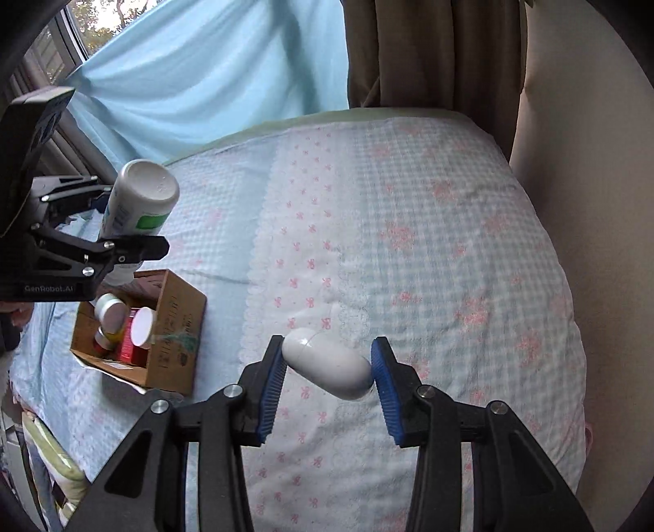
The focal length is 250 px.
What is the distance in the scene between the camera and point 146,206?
0.12m

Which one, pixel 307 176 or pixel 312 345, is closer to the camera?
pixel 312 345

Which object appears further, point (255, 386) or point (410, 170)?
point (410, 170)

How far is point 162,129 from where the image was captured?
2.456ft

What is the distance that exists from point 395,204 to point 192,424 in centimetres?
39.0

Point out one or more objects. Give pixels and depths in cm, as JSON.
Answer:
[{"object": "cardboard box", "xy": [172, 340], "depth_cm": 29.0}, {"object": "white earbud case", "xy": [329, 362], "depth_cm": 10.1}]

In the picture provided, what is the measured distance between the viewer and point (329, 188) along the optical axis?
0.42 meters

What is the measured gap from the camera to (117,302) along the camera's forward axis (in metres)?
0.34

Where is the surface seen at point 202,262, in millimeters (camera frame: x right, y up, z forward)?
(-227, 33, 414)

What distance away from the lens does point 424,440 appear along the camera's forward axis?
5.8 cm

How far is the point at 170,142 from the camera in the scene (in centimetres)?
81.8

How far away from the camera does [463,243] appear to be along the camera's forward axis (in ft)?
1.06

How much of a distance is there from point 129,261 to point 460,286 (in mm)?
350

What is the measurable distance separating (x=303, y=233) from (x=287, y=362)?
303 millimetres

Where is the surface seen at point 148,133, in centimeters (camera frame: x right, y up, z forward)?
(-79.3, 65.2, 75.0)

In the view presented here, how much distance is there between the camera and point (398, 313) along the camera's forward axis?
305mm

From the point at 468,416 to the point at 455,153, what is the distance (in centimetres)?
49.9

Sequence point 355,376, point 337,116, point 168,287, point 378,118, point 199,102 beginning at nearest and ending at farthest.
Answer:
point 355,376
point 168,287
point 378,118
point 337,116
point 199,102
